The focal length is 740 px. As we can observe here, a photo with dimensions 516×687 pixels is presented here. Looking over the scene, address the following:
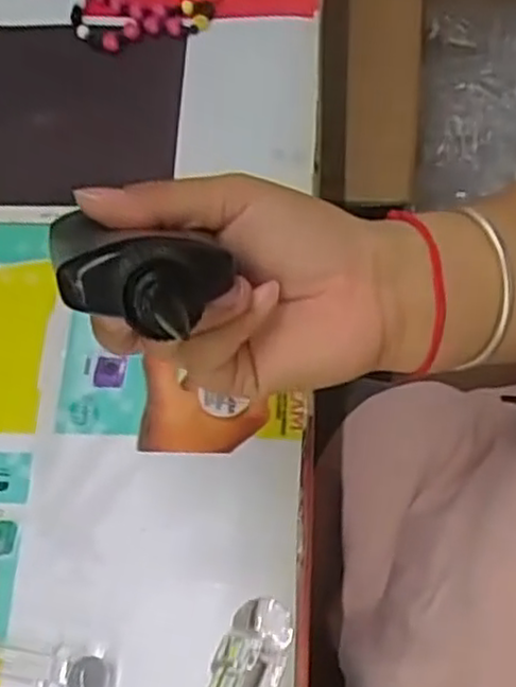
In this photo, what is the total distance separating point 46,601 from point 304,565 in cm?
13.1

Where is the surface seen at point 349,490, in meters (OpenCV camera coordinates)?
(0.063, 0.101, 0.489)

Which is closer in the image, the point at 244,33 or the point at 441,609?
the point at 441,609

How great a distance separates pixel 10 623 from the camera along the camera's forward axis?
1.154 feet

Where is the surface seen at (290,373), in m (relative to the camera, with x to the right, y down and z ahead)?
(0.013, 0.013, 0.287)

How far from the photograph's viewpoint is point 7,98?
52.8 cm

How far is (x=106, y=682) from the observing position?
1.066 feet

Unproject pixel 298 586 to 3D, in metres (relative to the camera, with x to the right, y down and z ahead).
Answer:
(0.020, 0.122, 0.352)

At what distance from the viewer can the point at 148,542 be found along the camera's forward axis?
36.6 centimetres

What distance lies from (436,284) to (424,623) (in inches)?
7.18

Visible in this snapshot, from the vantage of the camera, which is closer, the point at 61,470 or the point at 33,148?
the point at 61,470

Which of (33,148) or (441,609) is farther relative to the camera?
(33,148)

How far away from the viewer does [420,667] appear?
348 mm

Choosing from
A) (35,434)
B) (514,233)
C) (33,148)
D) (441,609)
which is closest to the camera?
(514,233)

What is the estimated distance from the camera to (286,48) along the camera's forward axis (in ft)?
1.723

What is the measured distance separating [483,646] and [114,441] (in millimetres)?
213

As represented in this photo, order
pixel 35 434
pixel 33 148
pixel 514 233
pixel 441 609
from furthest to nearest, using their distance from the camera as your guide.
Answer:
pixel 33 148 → pixel 35 434 → pixel 441 609 → pixel 514 233

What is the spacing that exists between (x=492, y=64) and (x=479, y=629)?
64.6 centimetres

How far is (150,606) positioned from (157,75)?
339mm

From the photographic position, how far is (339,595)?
47.0 centimetres

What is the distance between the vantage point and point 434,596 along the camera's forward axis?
36.5cm

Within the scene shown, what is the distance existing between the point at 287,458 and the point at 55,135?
0.902ft

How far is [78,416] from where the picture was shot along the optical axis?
40.0 centimetres
